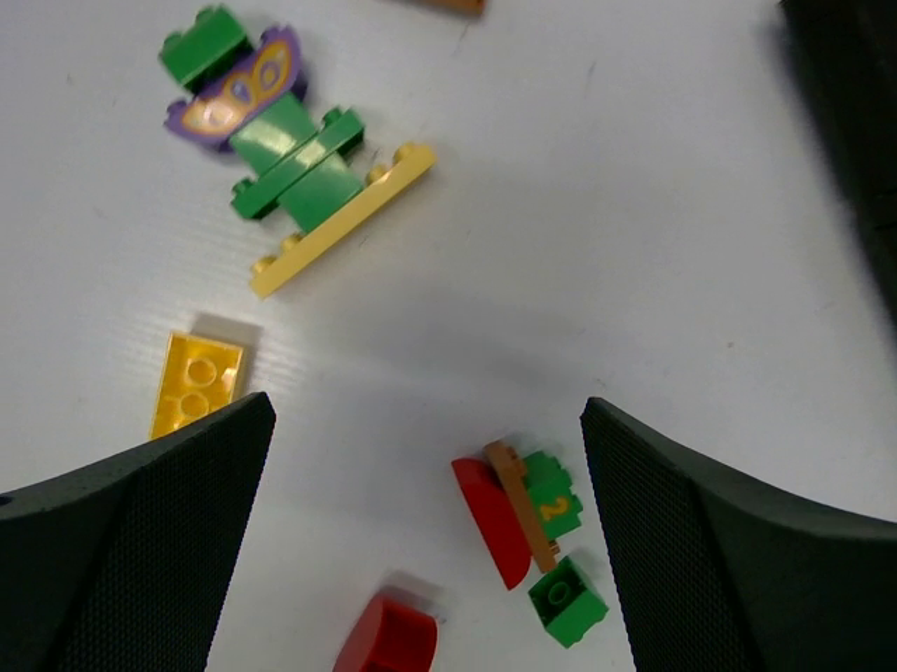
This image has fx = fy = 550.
the long yellow plate @ [344, 219] left/right of gripper - left
remaining fingertip advance to the long yellow plate @ [344, 219] - 104 millimetres
forward end effector travel left to the red brick @ [491, 522] - 20 millimetres
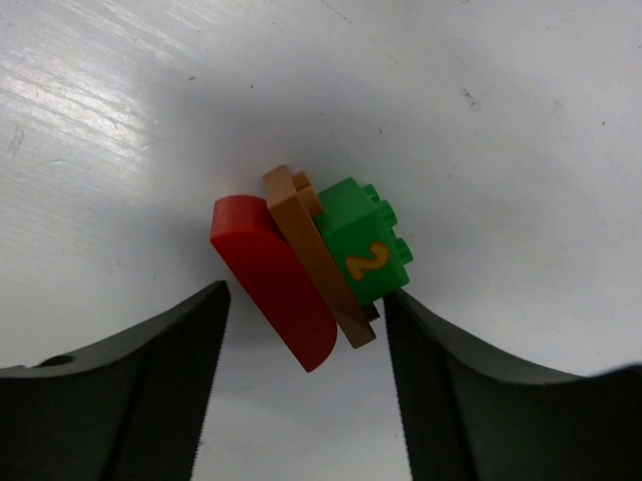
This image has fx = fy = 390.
the green brick @ [363, 246] left/right of gripper - right
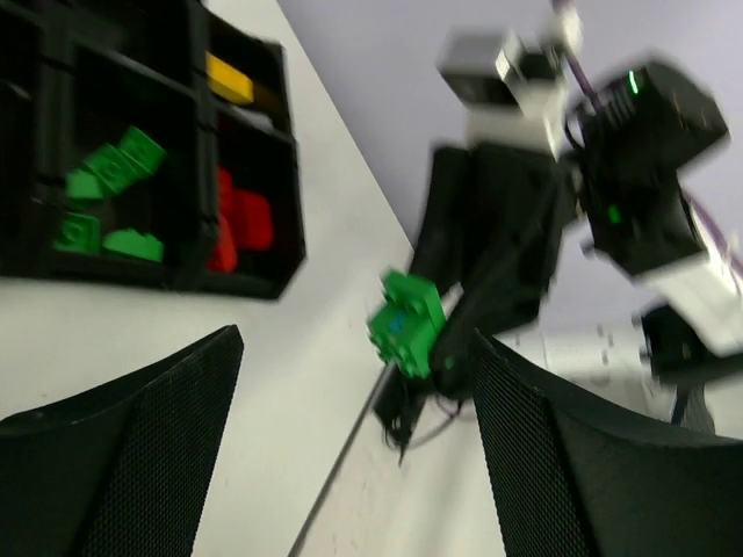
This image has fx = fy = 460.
the tray @ [206, 151] left/right of gripper - left
